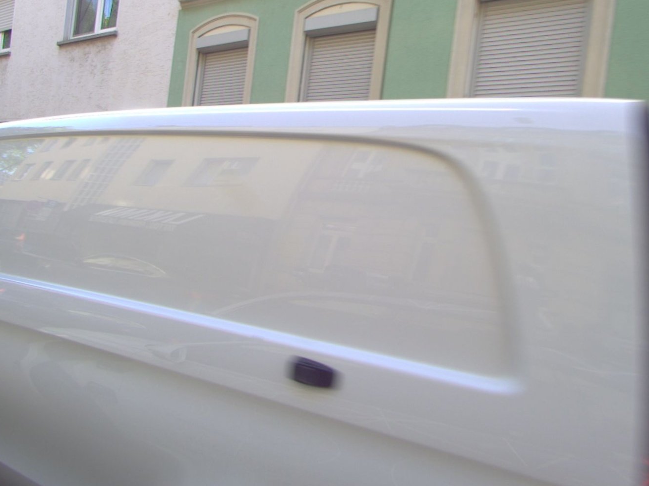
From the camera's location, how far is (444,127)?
113cm

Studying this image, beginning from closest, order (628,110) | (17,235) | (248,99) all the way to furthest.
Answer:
(628,110)
(248,99)
(17,235)

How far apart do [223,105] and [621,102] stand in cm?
104

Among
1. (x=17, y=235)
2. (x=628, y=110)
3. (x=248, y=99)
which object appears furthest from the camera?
(x=17, y=235)

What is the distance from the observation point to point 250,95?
1.27 m

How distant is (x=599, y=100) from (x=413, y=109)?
0.47 metres

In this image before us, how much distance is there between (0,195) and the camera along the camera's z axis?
2092 mm

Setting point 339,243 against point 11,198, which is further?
point 11,198

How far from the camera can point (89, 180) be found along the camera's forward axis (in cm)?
178

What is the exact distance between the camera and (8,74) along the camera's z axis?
10.1 metres

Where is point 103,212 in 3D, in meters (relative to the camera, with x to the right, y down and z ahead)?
(-0.73, -0.09, 1.64)

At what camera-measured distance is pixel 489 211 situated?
39.4 inches

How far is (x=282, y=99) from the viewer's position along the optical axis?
1.25 metres

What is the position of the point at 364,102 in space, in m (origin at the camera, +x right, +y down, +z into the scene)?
(0.10, -0.35, 1.25)

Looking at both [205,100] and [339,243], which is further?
[205,100]

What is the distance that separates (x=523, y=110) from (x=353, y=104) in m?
0.43

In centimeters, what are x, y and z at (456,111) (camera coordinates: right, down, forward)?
(35, -33, 127)

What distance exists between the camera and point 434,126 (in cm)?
113

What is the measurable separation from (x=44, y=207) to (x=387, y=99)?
1425mm

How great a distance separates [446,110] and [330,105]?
308mm

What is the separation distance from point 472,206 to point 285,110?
68 cm

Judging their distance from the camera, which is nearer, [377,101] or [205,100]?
[377,101]

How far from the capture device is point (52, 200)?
1.87 m
